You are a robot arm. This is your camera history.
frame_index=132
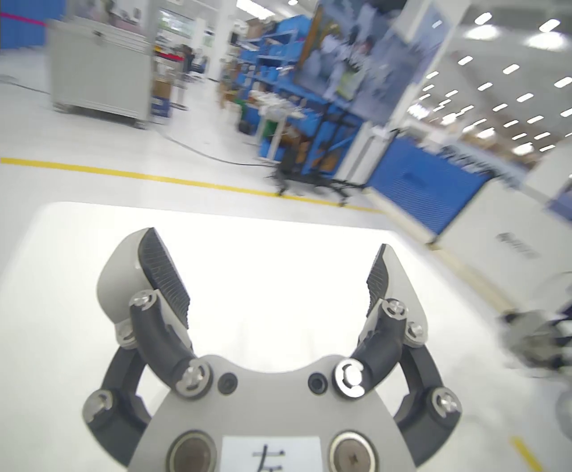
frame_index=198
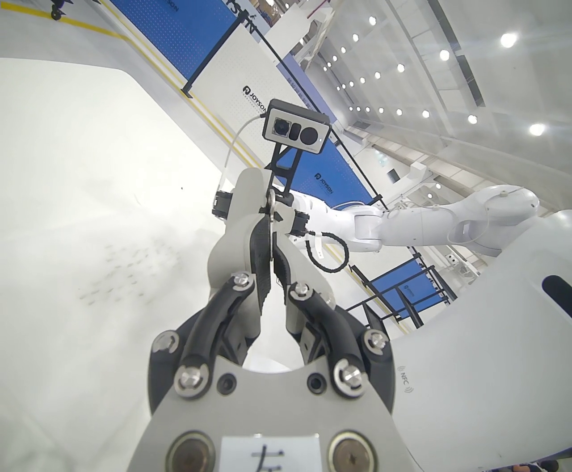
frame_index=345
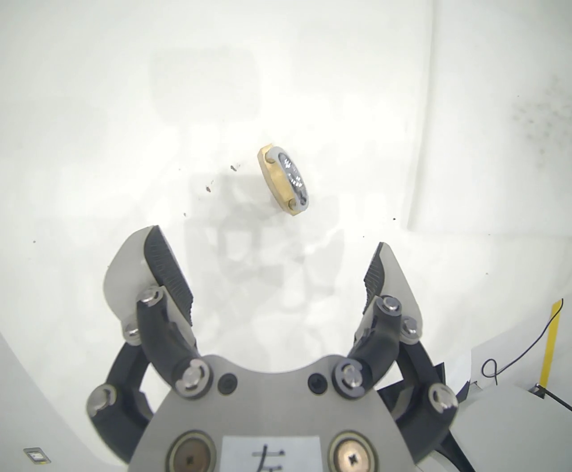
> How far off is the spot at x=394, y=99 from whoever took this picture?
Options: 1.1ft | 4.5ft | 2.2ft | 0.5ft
0.5ft
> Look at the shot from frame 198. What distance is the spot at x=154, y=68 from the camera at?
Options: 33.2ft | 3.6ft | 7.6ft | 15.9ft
7.6ft
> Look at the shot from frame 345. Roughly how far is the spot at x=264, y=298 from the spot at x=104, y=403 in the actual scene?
0.4ft
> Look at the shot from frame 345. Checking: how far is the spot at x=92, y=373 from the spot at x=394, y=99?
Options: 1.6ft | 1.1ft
1.1ft
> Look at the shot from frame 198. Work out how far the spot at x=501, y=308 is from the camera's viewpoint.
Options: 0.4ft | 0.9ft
0.9ft
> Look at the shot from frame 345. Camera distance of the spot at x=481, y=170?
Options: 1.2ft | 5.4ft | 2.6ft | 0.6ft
0.6ft
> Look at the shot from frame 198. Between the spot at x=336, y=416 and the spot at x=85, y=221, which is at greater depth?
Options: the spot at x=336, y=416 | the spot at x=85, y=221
the spot at x=85, y=221
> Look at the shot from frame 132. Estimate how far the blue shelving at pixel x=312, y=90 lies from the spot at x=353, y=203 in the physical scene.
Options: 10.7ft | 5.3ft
5.3ft
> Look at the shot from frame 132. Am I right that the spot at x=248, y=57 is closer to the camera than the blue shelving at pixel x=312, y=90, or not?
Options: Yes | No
No
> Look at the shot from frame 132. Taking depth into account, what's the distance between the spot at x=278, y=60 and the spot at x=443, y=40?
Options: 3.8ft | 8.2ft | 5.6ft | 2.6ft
8.2ft
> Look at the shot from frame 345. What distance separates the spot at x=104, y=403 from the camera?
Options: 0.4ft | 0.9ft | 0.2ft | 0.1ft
0.2ft
